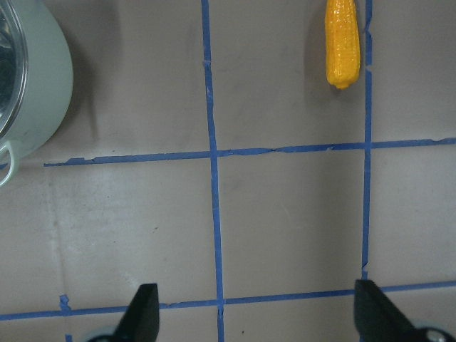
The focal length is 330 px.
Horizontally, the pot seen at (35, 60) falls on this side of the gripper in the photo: left
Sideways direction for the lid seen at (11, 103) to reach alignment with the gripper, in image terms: right.
